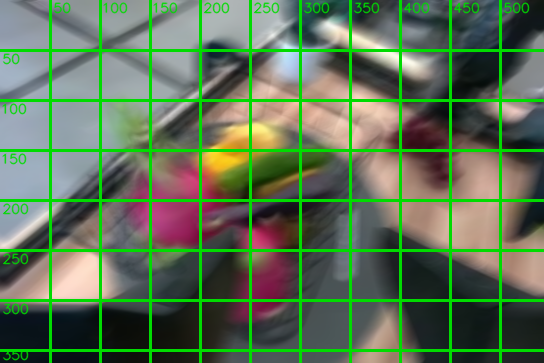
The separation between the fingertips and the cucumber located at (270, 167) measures 270 millimetres.
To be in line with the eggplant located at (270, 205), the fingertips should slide 29 millimetres to the left.
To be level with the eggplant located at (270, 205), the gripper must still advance 215 millimetres.
